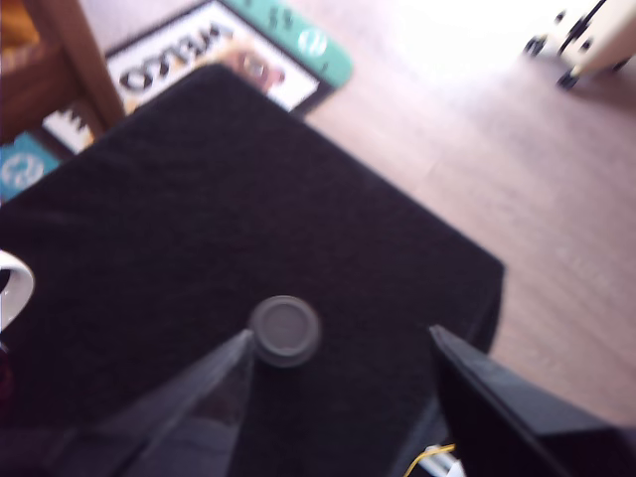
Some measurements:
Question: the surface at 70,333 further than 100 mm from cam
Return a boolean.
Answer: True

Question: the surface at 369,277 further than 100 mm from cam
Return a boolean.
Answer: True

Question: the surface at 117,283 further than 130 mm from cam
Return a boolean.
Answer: True

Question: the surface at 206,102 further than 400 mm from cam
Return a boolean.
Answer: False

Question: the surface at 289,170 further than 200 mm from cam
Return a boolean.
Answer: True

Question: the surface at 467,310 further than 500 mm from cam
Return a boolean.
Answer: False

